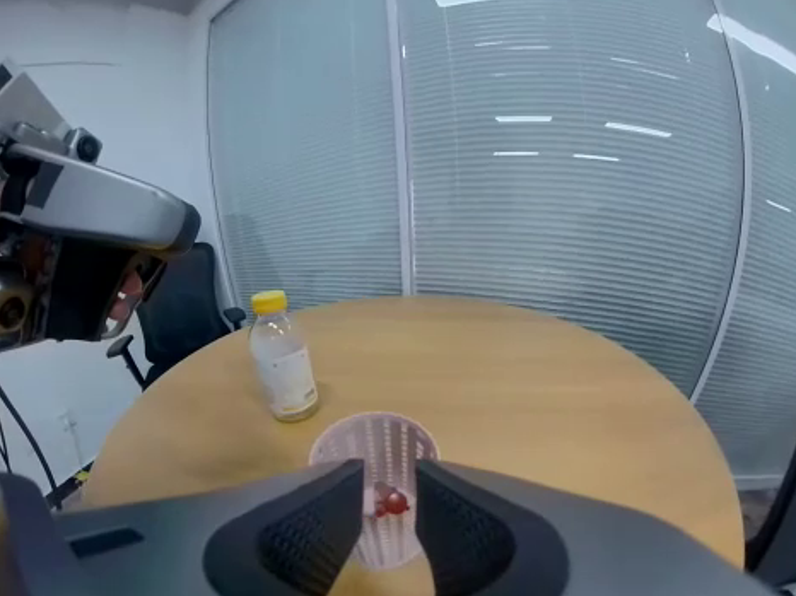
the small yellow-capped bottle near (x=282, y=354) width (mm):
66
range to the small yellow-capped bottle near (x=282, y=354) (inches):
11.8
